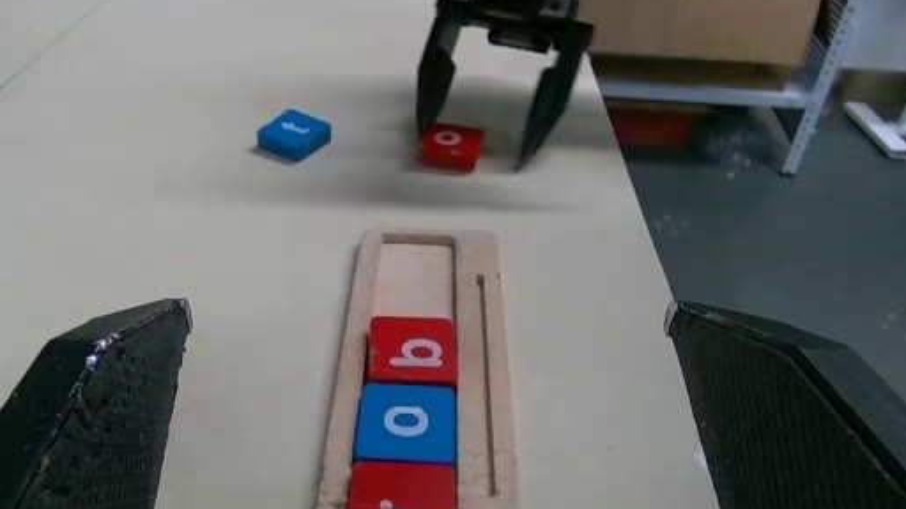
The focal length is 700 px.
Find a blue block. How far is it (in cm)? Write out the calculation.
Position in the image: (407, 421)
Edges: (359, 421), (456, 425)
Apparent size = sqrt((456 - 359)^2 + (425 - 421)^2) = 97 px
Actual size ≈ 3.1 cm
Distance from the camera = focal length * actual size / apparent size = 700 * 3.1 / 97 = 22.4 cm
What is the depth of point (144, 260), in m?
0.305
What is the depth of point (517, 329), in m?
0.273
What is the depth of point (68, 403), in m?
0.068
